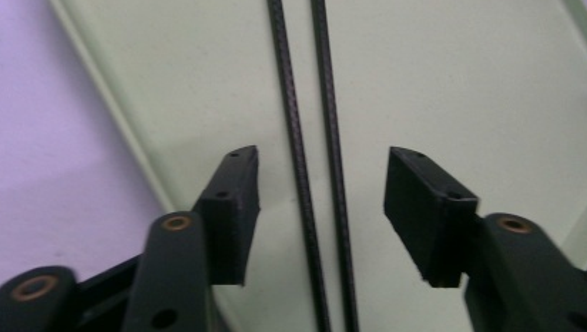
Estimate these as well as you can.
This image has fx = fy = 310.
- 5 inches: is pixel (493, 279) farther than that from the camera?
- no
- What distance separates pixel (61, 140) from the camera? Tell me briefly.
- 4.0 inches or so.
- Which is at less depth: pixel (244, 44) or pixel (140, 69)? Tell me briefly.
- The closer one is pixel (140, 69).
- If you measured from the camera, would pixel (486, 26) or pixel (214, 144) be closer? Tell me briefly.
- Pixel (214, 144), it seems.
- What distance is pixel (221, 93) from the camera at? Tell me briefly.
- Its depth is about 5.0 inches.
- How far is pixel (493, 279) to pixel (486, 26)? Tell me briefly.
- I get 8.8 inches.
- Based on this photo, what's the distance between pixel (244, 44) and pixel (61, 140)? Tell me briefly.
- I'd say 3.1 inches.
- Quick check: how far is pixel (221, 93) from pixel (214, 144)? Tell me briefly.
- Close to 0.9 inches.
